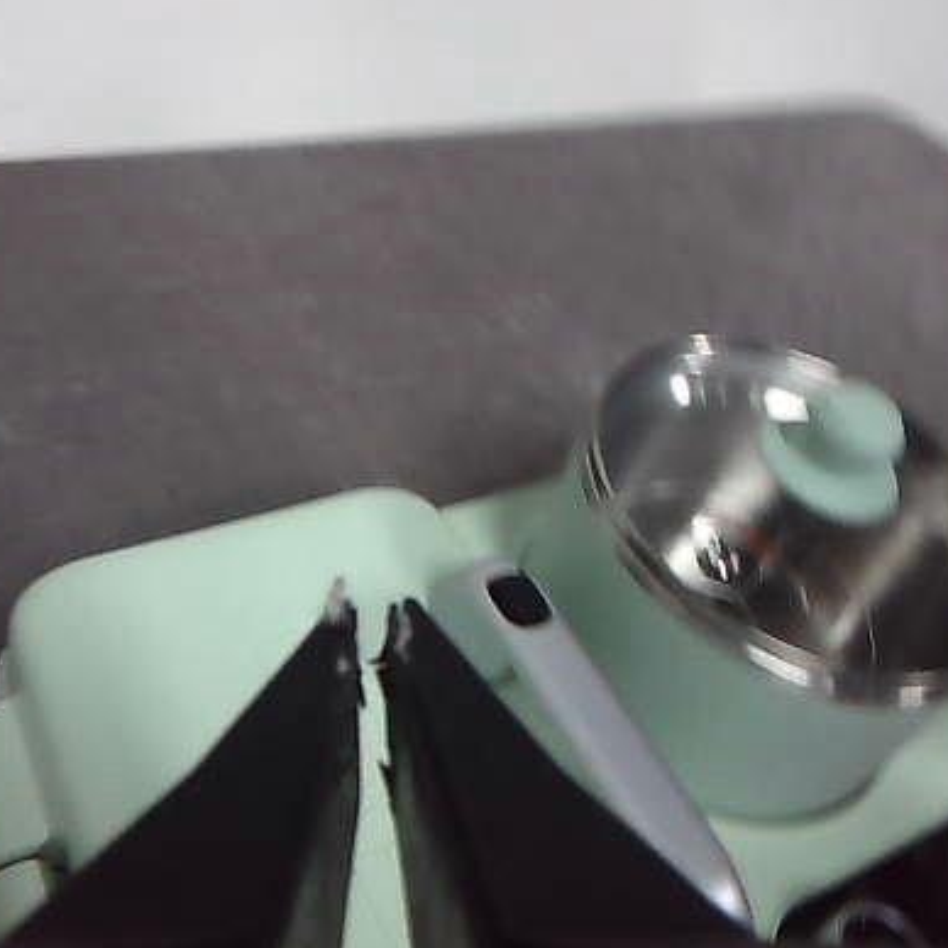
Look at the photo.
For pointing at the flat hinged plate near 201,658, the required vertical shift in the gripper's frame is down.
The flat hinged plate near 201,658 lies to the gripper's left.
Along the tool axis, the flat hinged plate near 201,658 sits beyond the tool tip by 20 cm.
